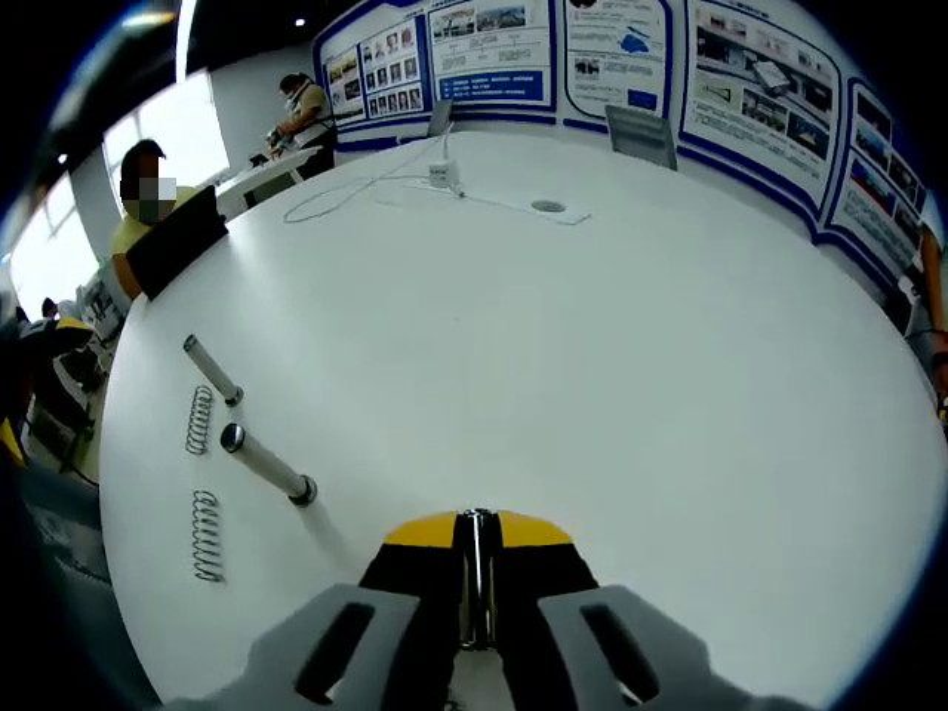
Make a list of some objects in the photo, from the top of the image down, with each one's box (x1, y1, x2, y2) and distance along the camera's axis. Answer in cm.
- gray chair: [427, 99, 453, 138]; 193.6 cm
- gray chair: [606, 105, 677, 170]; 88.4 cm
- white power adapter: [430, 123, 461, 191]; 36.9 cm
- metal rod: [221, 424, 317, 507]; 12.0 cm

